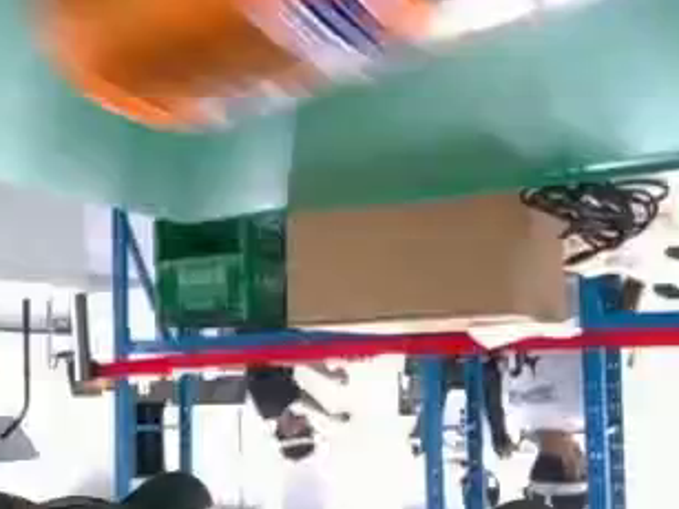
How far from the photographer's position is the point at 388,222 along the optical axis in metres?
0.88

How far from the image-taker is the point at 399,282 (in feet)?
2.85

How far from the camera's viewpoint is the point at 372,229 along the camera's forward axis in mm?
883

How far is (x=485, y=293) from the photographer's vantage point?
83.6 centimetres
